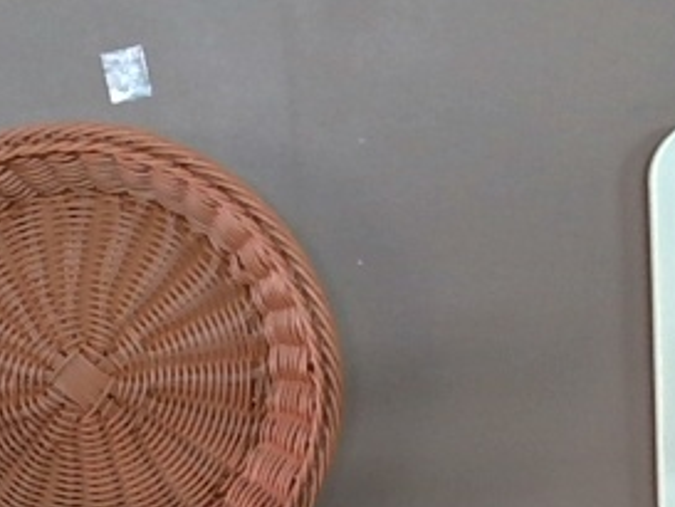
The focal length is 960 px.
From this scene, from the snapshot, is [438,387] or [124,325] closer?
[124,325]

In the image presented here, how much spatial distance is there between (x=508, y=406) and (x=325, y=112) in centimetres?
21.2

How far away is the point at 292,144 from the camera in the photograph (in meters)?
0.579

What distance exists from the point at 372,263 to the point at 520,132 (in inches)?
4.55

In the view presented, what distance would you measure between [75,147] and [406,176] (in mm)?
198

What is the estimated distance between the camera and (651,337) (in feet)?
2.014

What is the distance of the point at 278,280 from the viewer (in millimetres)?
534

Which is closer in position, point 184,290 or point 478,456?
point 184,290

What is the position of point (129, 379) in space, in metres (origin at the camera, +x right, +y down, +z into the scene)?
(-0.125, 0.076, 0.562)

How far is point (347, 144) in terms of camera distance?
1.913 ft

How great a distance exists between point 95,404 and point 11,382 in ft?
0.172

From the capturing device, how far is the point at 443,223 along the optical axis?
1.947 ft

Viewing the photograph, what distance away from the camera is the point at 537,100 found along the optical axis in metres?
0.595

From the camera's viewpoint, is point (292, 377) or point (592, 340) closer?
point (292, 377)

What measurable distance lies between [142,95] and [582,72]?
25.8 centimetres

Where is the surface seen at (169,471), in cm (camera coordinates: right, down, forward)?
(-10.3, 13.3, 56.8)

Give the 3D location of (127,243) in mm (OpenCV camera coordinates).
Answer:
(-124, -6, 556)

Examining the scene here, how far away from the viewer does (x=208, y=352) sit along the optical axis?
0.566m

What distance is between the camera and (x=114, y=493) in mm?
565

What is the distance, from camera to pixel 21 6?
55.4 centimetres

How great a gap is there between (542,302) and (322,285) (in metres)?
0.152
